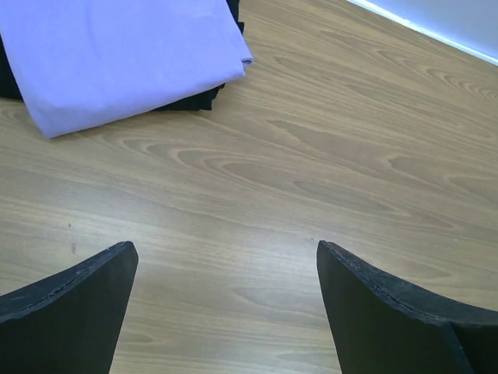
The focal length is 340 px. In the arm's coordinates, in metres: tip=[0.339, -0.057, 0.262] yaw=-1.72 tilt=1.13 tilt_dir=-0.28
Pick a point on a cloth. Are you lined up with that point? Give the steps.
Cloth: pixel (94, 62)
Going straight down, the gripper lands at: (175, 273)
Error right in the image ≈ -0.097 m
Error up in the image ≈ 0.207 m
Image right, in the arm's axes = (cos(yaw), sin(yaw)) = (cos(-1.72), sin(-1.72)) = (-0.149, -0.989)
Image up, in the arm's axes = (-sin(yaw), cos(yaw)) = (0.989, -0.149)
Move = error right × image right + error up × image up = -0.097 × (-0.149, -0.989) + 0.207 × (0.989, -0.149) = (0.219, 0.065) m
New position = tip + move = (0.339, -0.057) + (0.219, 0.065) = (0.558, 0.008) m
Length of the move = √(0.219² + 0.065²) = 0.228 m
Lined up (within 0.02 m)? 0.228 ≥ 0.02, so no
